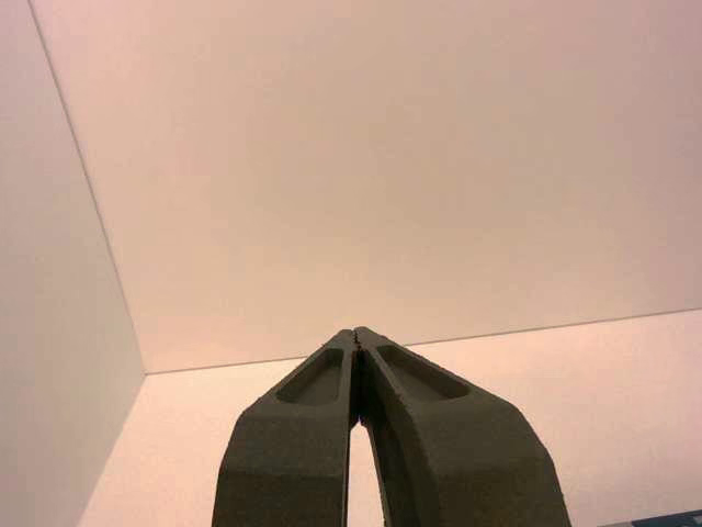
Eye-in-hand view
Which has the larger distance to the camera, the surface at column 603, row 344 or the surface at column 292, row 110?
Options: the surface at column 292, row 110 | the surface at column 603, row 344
the surface at column 603, row 344

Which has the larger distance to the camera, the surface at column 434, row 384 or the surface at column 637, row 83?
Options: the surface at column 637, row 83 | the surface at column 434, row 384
the surface at column 637, row 83

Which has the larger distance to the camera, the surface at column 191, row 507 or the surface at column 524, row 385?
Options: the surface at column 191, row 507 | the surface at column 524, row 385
the surface at column 524, row 385

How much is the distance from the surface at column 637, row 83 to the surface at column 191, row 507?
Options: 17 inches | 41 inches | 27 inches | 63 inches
27 inches

